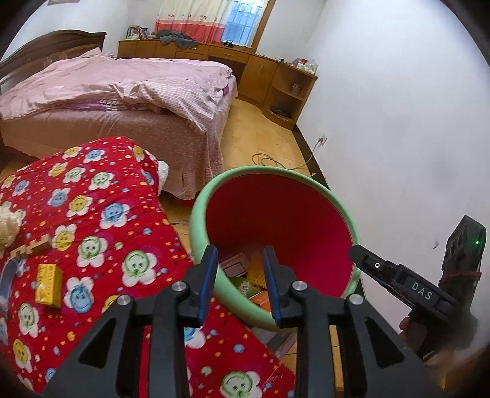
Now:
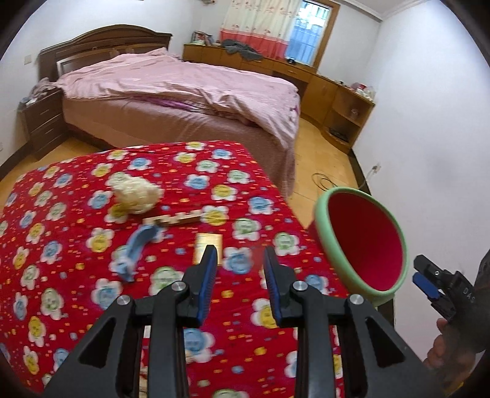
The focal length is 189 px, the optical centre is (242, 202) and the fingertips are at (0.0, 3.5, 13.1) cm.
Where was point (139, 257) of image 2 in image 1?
[10, 293]
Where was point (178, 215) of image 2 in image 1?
[31, 243]
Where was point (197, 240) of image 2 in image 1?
[38, 273]
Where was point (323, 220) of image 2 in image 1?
[195, 224]
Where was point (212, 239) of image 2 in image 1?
[49, 271]
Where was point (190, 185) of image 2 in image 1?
[51, 204]
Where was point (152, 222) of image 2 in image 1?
[15, 254]
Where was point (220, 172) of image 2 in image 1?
[84, 179]
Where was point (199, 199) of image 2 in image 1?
[55, 219]
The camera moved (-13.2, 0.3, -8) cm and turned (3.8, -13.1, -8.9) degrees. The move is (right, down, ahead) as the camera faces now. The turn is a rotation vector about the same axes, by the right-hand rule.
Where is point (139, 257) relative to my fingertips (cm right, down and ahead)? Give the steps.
Same point in image 1: (10, 293)
Lens distortion: too large to triangulate
Estimated depth ≈ 18.6 cm
Right of the camera ≈ -11.9 cm
Down from the camera ≈ 6.3 cm
Offset = (right, down, depth) - fingertips = (-11.9, 6.3, 18.6) - (0.0, 3.5, 13.1) = (-11.9, 2.8, 5.5) cm
Between the fingers? no
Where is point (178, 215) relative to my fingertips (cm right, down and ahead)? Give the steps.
Same point in image 1: (31, 243)
Lens distortion: too large to triangulate
Estimated depth ≈ 23.1 cm
Right of the camera ≈ -8.2 cm
Down from the camera ≈ 1.6 cm
Offset = (right, down, depth) - fingertips = (-8.2, 1.6, 23.1) - (0.0, 3.5, 13.1) = (-8.2, -1.9, 10.0) cm
Between the fingers? no
